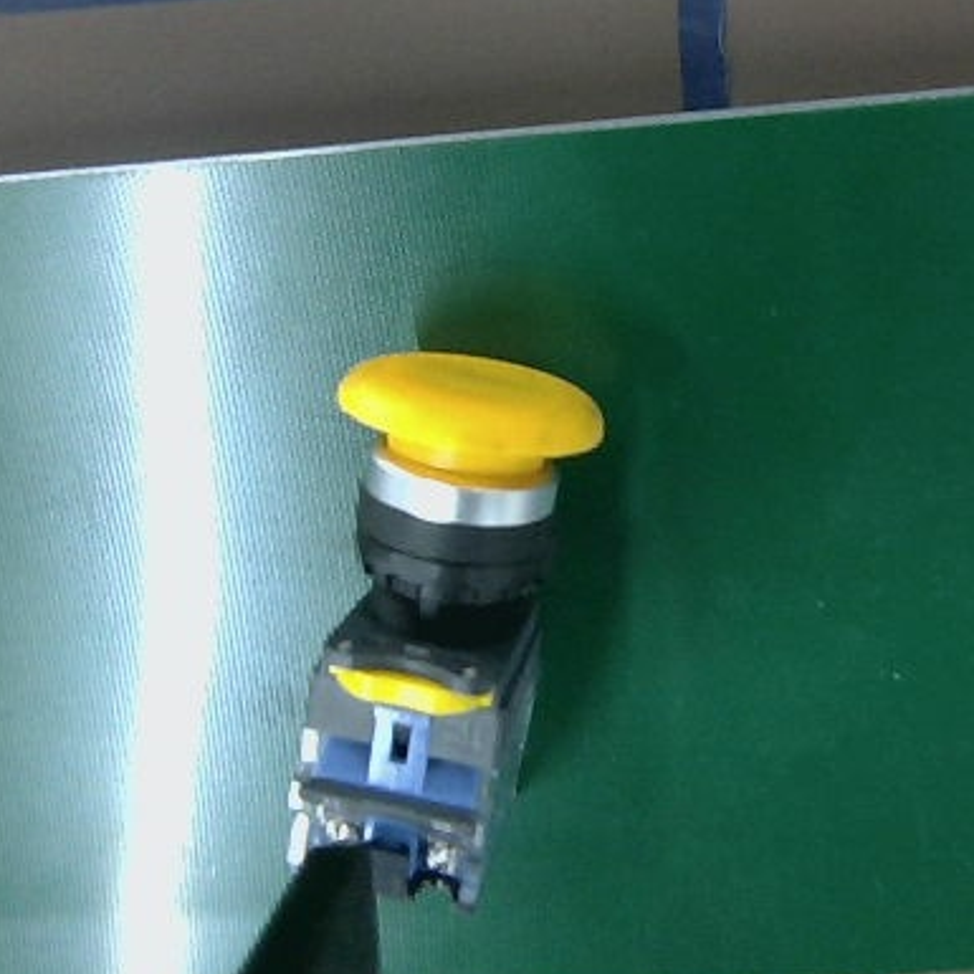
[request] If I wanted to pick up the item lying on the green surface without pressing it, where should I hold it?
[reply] by the sides of its black body
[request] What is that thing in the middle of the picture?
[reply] a yellow mushroom-head push button
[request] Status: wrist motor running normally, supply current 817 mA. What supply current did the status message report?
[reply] 817 mA
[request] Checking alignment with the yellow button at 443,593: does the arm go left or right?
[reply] left
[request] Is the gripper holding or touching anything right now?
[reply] can't tell; a black tip overlaps the item's lower end
